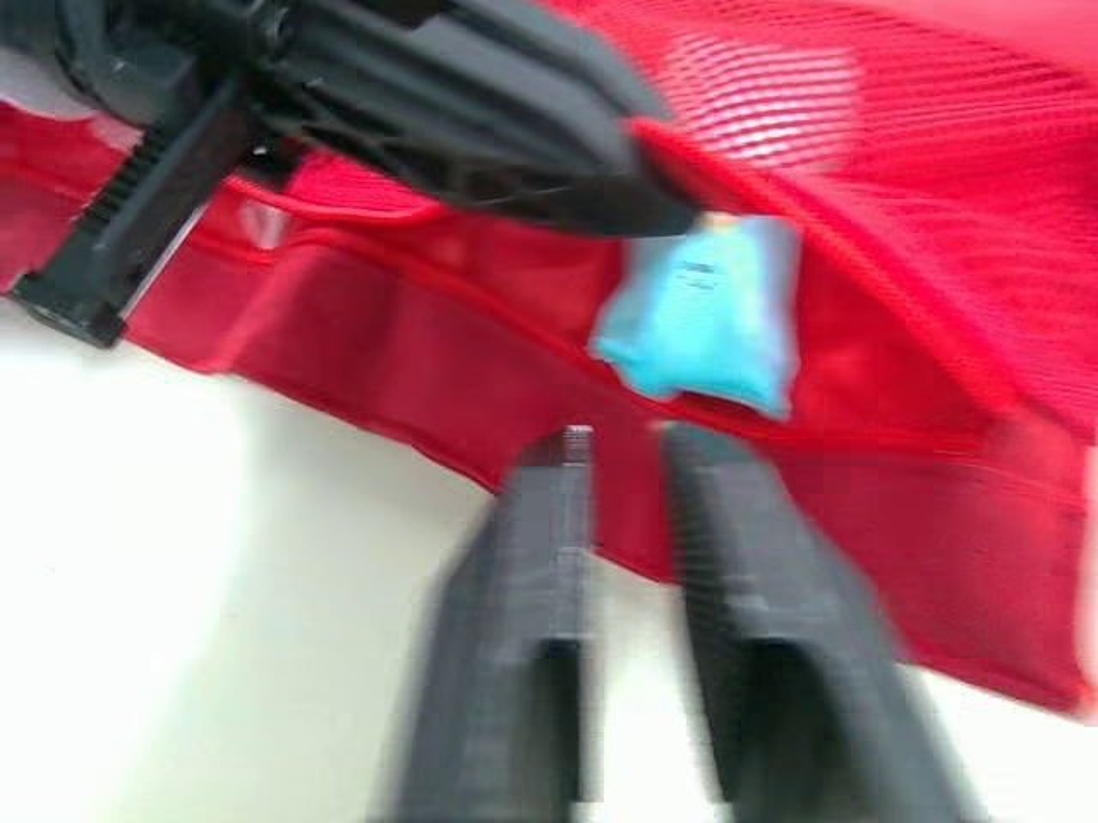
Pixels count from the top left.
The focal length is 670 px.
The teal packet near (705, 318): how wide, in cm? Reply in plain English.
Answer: To grasp the teal packet near (705, 318), the gripper must open about 3.6 cm.
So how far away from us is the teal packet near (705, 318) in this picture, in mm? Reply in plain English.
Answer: The range from the camera to the teal packet near (705, 318) is 123 mm.
